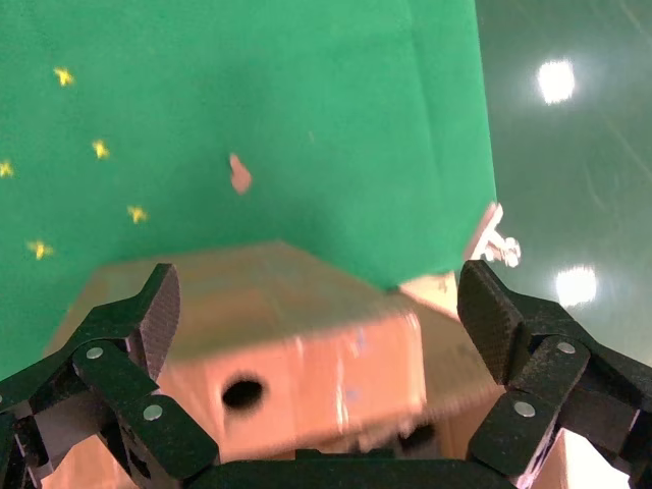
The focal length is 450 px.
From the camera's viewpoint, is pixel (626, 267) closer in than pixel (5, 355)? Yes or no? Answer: No.
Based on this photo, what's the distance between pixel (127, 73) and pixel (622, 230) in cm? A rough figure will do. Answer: 57
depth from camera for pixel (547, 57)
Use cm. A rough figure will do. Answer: 49
